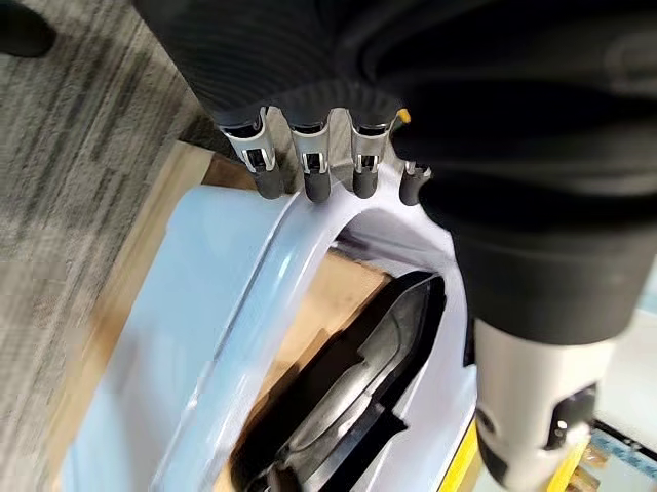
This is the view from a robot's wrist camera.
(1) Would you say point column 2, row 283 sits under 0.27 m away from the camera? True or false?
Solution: False.
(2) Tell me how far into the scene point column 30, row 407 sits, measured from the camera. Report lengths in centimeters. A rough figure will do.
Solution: I'd estimate 55 cm.
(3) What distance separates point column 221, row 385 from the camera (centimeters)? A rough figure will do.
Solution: Point column 221, row 385 sits about 16 cm away.
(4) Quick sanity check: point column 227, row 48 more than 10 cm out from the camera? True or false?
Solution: False.
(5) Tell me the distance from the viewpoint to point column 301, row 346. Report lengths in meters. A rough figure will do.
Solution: 0.28 m, roughly.
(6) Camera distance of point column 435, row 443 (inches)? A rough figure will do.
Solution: Point column 435, row 443 sits about 18 in away.
